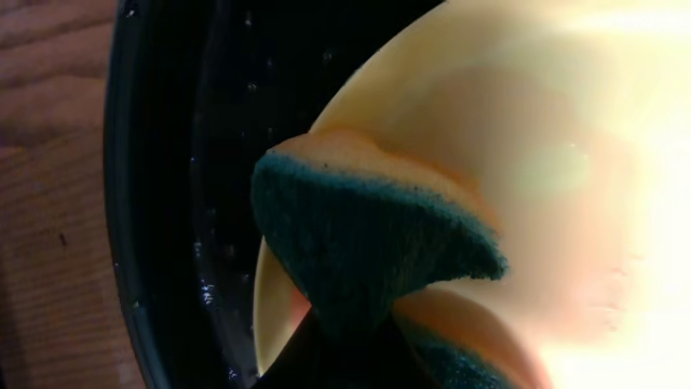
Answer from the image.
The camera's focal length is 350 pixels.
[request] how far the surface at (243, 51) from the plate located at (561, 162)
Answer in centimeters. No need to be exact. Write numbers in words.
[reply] Nine centimetres.
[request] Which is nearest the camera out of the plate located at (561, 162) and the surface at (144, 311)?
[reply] The plate located at (561, 162).
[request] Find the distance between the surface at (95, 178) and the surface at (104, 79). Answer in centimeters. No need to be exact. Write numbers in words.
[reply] Three centimetres.
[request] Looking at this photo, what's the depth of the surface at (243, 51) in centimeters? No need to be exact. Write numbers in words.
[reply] Ten centimetres.
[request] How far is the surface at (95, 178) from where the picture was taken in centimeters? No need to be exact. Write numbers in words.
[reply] Twelve centimetres.
